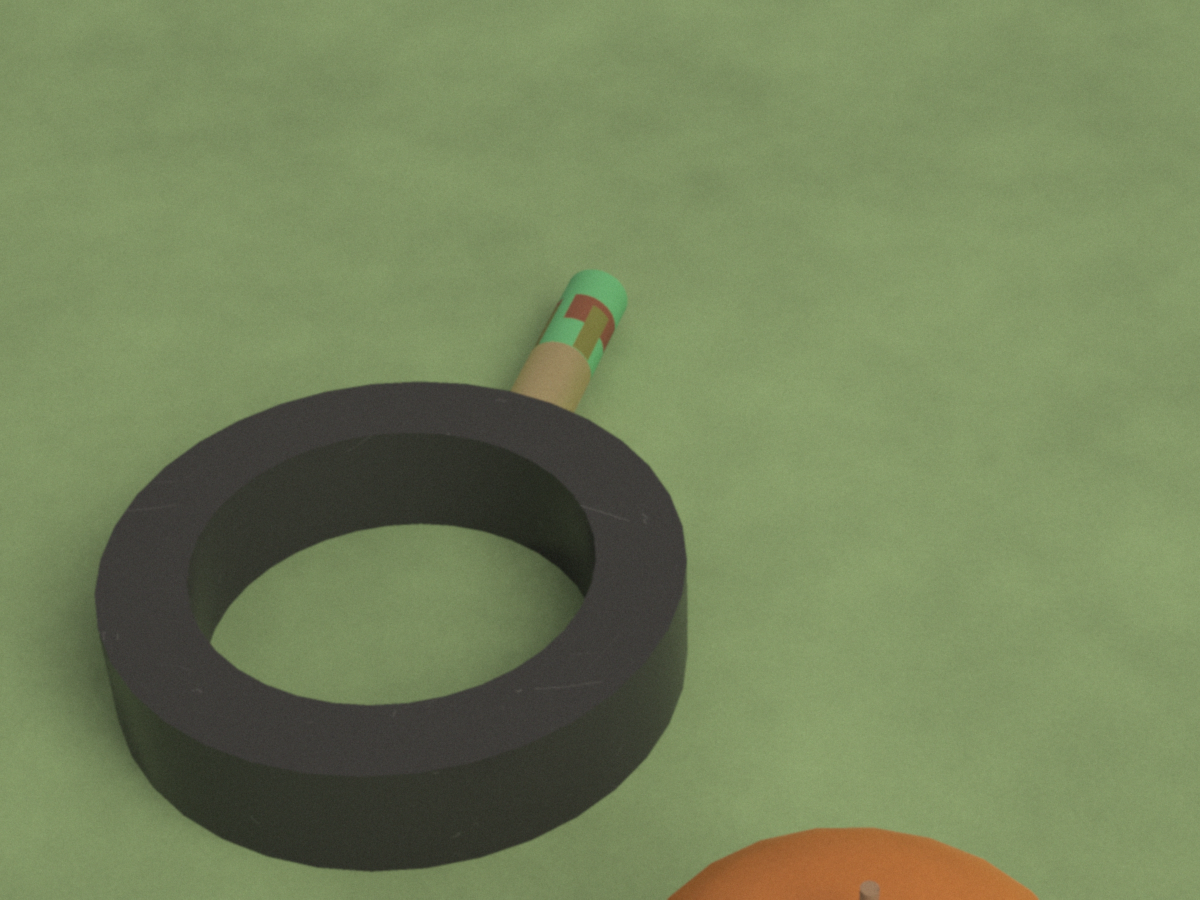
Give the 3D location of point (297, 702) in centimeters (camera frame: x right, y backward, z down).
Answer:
(-5.3, -40.4, 4.4)

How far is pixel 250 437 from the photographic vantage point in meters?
0.46

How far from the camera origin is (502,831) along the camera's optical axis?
40.5cm

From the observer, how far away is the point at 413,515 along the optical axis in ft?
1.56

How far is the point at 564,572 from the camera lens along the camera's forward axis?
1.522 feet

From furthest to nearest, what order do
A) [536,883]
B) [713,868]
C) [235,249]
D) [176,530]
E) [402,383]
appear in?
[235,249]
[402,383]
[176,530]
[536,883]
[713,868]

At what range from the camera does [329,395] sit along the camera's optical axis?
47.2 cm

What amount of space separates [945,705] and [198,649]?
13.8 cm

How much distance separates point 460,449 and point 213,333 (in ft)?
0.31

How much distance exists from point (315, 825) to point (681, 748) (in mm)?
70

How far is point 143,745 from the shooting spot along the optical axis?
0.41 metres

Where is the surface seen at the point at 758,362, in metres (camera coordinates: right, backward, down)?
(0.035, -0.517, -0.019)

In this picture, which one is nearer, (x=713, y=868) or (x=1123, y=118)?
(x=713, y=868)

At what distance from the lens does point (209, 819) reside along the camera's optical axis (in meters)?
0.41

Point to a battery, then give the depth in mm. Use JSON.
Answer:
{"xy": [573, 340], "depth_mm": 502}

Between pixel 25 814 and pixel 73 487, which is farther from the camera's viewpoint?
pixel 73 487

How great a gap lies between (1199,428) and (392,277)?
0.19 metres

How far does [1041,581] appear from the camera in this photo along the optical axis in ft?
1.50
